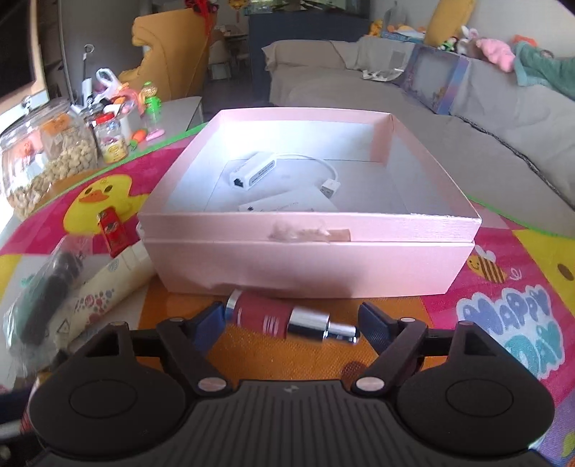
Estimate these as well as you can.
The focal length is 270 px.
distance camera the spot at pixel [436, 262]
Roughly 6 inches
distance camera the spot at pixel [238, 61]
Roughly 122 inches
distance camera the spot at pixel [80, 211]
Roughly 9 inches
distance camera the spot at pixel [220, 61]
Roughly 115 inches
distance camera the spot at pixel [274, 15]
Roughly 57 inches
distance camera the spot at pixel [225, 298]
Roughly 7 inches
